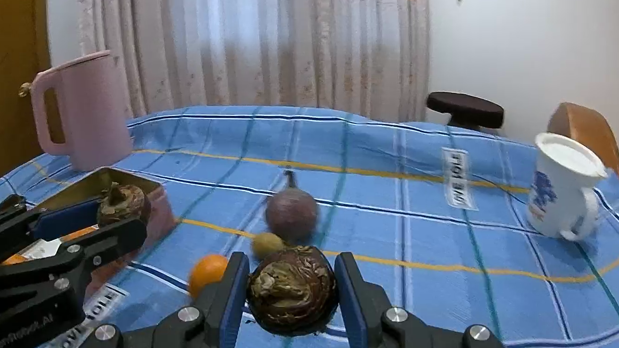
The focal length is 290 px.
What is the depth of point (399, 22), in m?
1.716
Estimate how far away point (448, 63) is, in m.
1.989
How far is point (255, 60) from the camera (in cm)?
123.5
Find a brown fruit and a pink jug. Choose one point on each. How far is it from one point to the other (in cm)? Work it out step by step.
Brown fruit: pixel (290, 209), depth ≈ 24.4 cm
Pink jug: pixel (89, 87), depth ≈ 38.8 cm
Gap across the image ≈ 40.1 cm
Depth gap = 38.8 - 24.4 = 14.4 cm
Distance = √(gap across the image² + depth gap²) = √(40.1² + 14.4²) = 42.6 cm
